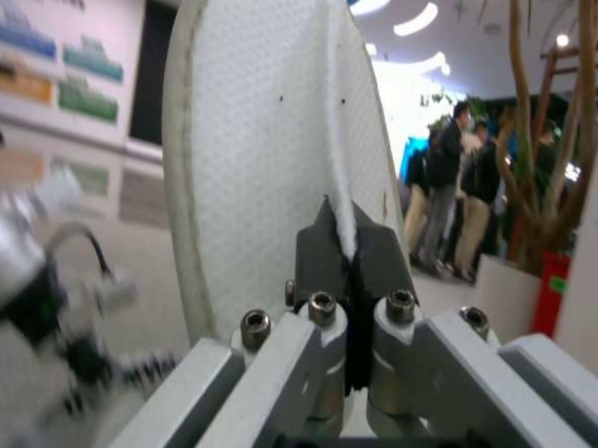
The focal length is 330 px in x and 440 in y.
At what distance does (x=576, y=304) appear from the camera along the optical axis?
3.350 feet

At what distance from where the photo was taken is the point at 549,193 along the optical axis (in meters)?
1.462

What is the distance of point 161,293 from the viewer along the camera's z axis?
1548 mm

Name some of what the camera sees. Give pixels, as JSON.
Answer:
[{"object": "slipper", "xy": [268, 132]}]

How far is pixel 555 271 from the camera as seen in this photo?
1216mm
